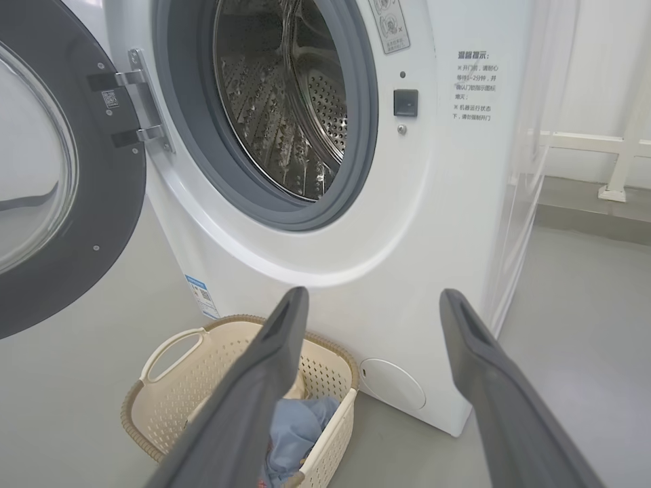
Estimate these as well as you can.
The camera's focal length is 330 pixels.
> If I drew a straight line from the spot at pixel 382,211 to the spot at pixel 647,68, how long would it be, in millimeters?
About 942 mm, straight-line.
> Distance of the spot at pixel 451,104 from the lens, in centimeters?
I'd estimate 25.8 cm.
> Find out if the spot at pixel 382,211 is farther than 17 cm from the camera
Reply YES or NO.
YES
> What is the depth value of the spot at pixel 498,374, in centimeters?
The camera is 6.8 cm from the spot at pixel 498,374.
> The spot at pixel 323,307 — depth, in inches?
The depth is 19.0 in.
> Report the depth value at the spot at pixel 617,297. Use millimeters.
The spot at pixel 617,297 sits about 670 mm away.
